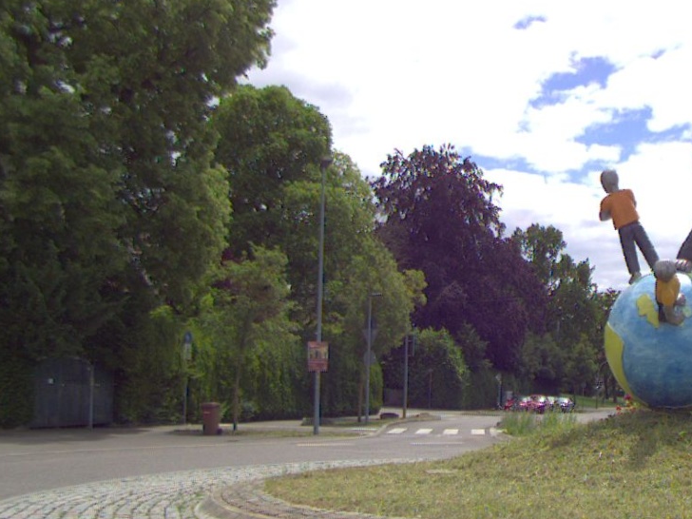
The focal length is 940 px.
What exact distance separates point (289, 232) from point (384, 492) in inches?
1435

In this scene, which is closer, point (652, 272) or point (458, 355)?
point (652, 272)

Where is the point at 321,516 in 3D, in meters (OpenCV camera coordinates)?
(-0.22, 2.20, 8.27)

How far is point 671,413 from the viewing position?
1128 centimetres

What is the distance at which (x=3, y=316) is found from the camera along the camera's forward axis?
2659 centimetres

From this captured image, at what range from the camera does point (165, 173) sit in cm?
3115

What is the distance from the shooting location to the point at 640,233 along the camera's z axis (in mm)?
12177

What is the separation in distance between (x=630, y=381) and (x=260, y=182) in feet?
121

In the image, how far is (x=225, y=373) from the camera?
37.0m

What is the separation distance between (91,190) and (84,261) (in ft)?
7.94

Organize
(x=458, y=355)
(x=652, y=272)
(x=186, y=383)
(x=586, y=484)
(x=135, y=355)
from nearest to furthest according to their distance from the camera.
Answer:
1. (x=586, y=484)
2. (x=652, y=272)
3. (x=135, y=355)
4. (x=186, y=383)
5. (x=458, y=355)

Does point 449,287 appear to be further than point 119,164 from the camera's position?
Yes

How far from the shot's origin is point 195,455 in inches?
730

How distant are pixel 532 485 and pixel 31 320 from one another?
65.8 ft

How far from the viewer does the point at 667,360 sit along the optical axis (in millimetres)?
11198

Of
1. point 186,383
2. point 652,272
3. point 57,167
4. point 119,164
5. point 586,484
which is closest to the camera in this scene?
point 586,484

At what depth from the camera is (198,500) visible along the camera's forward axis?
1040 centimetres

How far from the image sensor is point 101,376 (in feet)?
101

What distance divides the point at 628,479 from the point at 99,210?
70.0 ft

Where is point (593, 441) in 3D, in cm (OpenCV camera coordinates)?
(281, 197, 1027)

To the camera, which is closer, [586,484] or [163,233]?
[586,484]

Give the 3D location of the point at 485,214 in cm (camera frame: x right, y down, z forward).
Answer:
(1191, -369, 7957)

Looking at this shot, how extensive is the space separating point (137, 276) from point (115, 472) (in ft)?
58.4
